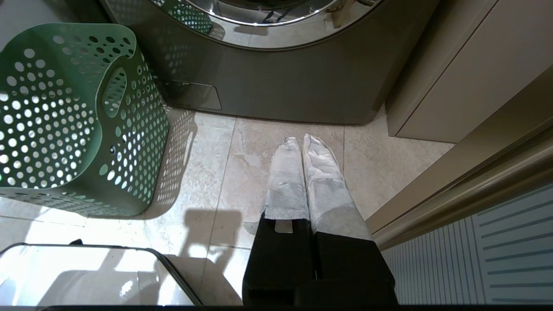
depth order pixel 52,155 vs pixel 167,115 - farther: Pixel 167,115.
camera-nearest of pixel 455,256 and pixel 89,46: Pixel 455,256.
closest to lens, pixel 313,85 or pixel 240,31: Pixel 240,31.
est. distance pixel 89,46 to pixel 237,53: 35.9 cm.
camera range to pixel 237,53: 61.8 cm.
